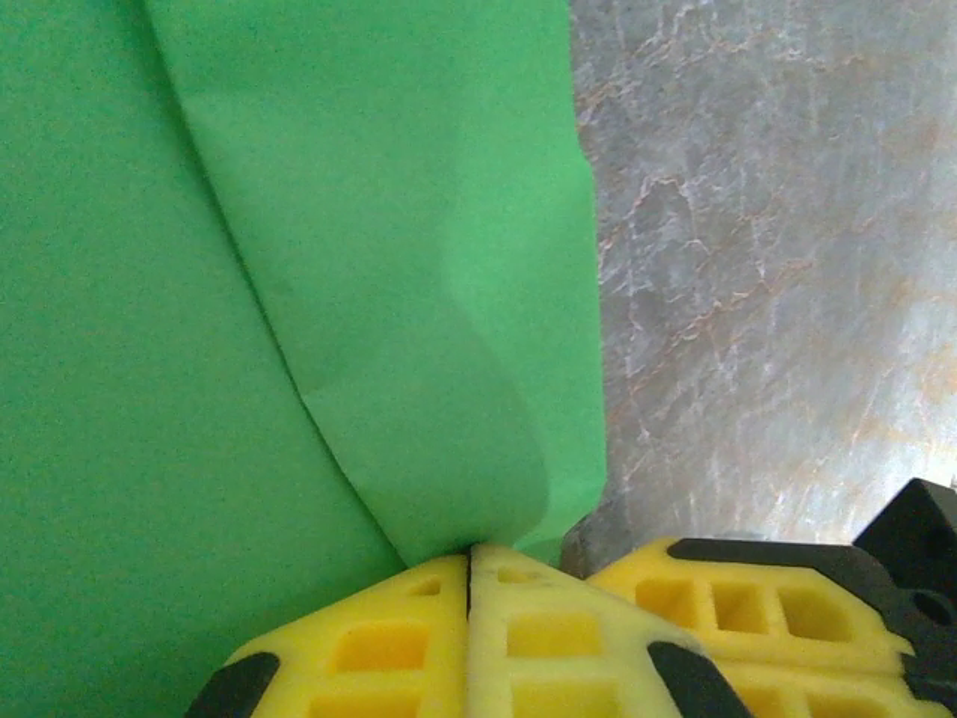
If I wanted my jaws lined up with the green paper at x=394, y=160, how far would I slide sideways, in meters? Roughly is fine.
left: 0.01 m

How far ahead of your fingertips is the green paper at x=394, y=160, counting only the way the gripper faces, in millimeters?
9 mm

